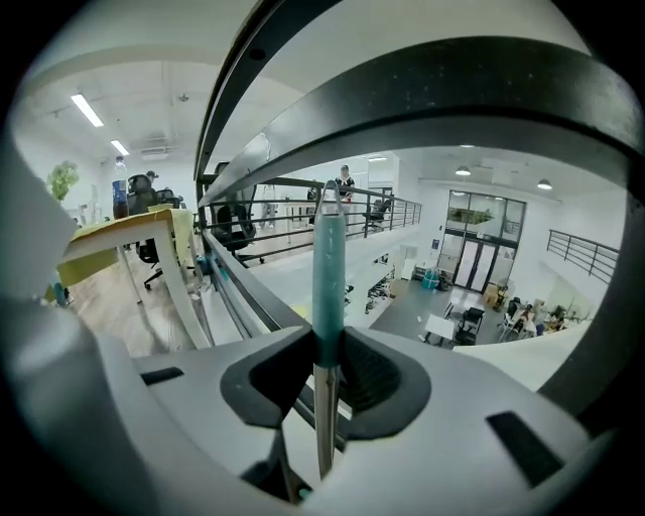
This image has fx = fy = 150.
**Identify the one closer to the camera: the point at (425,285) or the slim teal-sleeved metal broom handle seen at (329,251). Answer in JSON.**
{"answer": "slim teal-sleeved metal broom handle seen at (329,251)"}

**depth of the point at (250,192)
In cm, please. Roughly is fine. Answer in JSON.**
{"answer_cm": 145}

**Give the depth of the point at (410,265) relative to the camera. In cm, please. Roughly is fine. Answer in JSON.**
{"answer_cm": 617}

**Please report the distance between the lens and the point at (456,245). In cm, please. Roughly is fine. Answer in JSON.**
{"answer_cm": 553}

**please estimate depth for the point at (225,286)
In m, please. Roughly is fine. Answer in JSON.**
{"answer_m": 0.52}

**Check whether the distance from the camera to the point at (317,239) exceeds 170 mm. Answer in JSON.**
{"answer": false}

